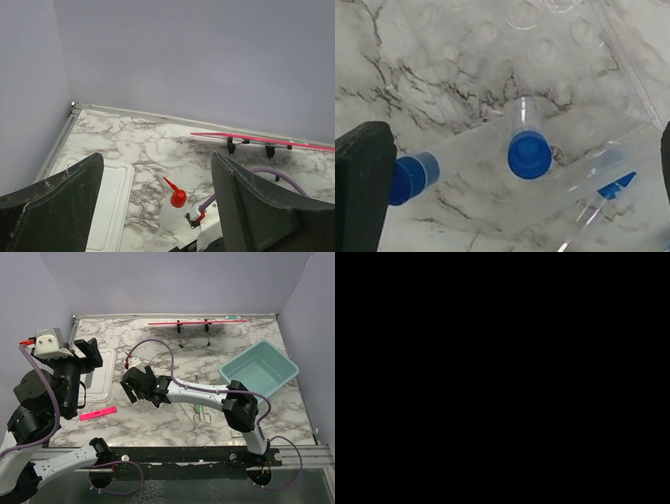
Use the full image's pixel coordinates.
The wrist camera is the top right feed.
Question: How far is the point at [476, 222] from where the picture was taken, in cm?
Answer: 25 cm or so.

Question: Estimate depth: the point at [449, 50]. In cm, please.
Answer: 23 cm, roughly.

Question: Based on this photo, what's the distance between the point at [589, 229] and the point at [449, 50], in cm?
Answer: Close to 10 cm.

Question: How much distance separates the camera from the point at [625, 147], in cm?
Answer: It's about 24 cm away.

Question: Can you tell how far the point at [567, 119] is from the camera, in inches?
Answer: Roughly 9 in from the viewpoint.

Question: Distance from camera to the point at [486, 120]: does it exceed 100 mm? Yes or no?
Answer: Yes

